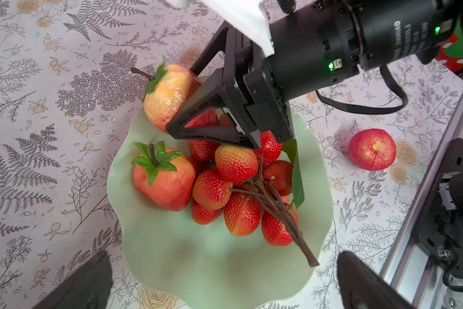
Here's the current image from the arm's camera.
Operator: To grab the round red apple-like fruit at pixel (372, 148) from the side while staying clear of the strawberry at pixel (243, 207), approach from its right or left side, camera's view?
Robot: Right
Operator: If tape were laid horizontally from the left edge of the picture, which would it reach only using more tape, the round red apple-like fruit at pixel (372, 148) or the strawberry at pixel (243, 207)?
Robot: The round red apple-like fruit
